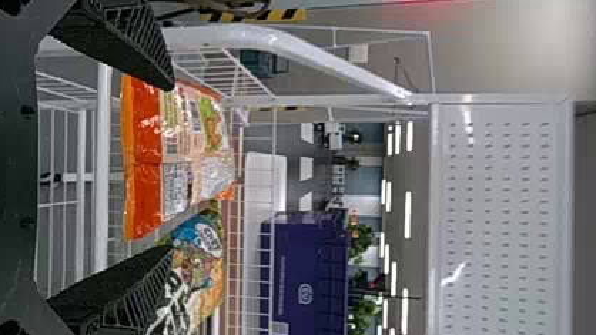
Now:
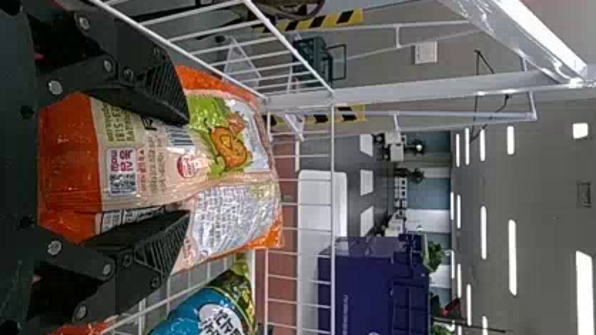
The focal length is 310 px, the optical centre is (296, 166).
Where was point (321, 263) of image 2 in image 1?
[263, 230]
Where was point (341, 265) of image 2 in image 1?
[280, 232]
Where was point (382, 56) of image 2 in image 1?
hidden
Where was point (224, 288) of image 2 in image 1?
[207, 217]
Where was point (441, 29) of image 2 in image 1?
[372, 35]
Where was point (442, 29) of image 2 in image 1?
[373, 35]
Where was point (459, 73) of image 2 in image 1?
[384, 74]
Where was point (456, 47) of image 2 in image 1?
[383, 52]
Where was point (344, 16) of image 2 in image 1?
[288, 12]
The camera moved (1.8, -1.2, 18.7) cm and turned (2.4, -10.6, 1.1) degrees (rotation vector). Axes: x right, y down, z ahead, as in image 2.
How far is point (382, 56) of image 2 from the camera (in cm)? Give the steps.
In image 1: hidden, so can't triangulate
Depth ~ 191.8 cm
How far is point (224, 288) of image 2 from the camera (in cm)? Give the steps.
In image 1: (207, 217)
Lens distortion: small
Without the rotation = (207, 217) rotated by (-2.4, 10.6, -1.1) degrees = (267, 230)
Disparity in y = 230 - 288 = -58 px
Pixels from centre = 230 - 166 = 64 px
Depth = (focal length * move down - pixels from centre * move ahead) / disparity = (310 * (-1.2) - 64 * 18.7) / (-58) = (-372 - 1196.8) / (-58) = -1568.8 / (-58) = 27.0 cm
